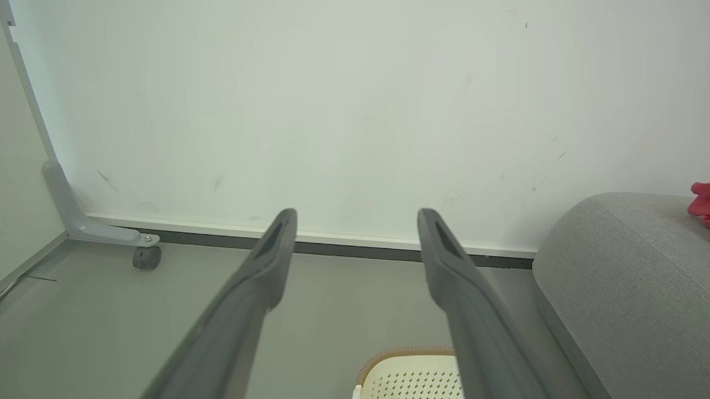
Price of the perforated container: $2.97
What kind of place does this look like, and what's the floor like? Indoors, with a plain grey floor
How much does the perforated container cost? $2.97
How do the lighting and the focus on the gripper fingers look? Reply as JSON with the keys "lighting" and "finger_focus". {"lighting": "bright and even", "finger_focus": "blurry"}
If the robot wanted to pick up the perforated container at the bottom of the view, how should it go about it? Grip it gently by the rim and lift it straight up so that it stays level.
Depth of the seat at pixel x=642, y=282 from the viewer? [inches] Roughly 17.5 inches.
